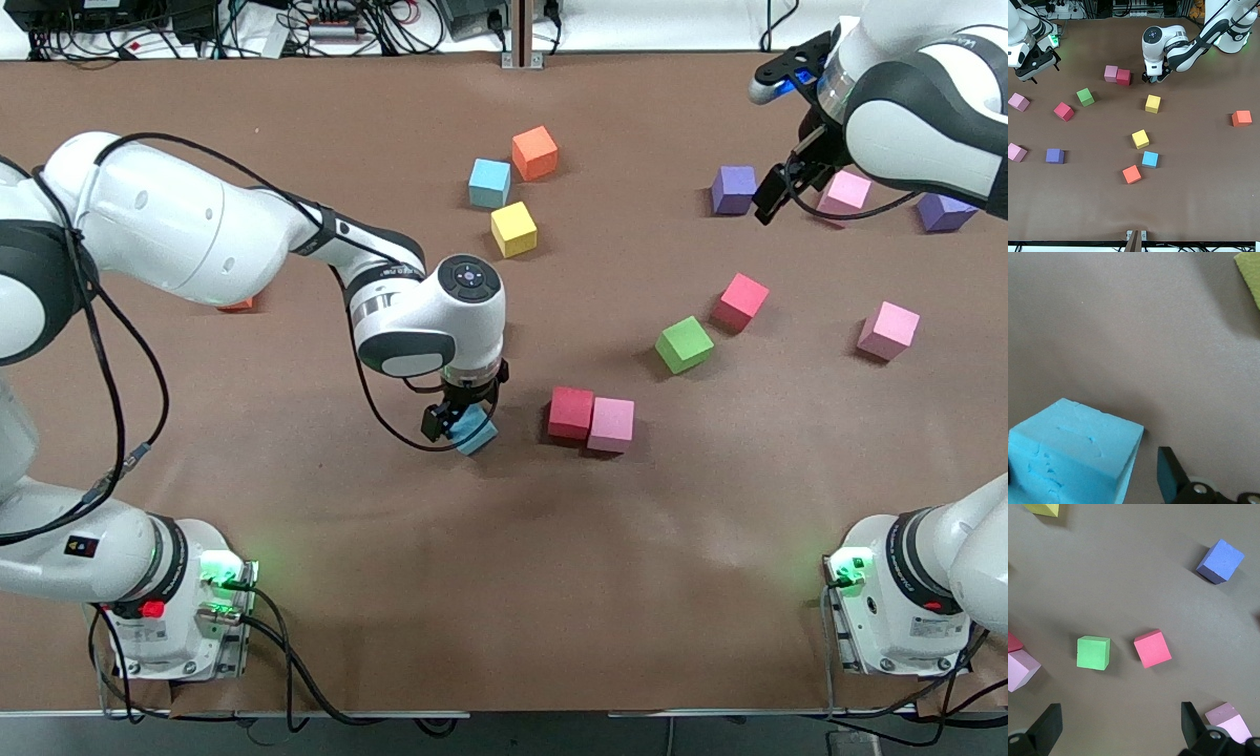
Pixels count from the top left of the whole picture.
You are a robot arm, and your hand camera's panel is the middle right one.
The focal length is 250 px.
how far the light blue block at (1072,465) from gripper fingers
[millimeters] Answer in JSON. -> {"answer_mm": 43}
